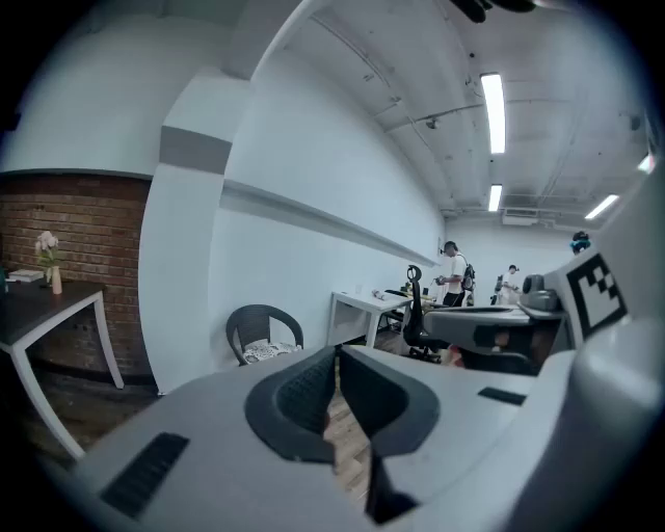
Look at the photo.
Of the white wall located at (302, 260) and the wicker chair located at (260, 322), the one farther from the camera is the white wall.
The spot at pixel (317, 306) appears at a camera distance of 1.54 metres.
Looking through the camera, the spot at pixel (203, 224) is about 0.71 metres away.
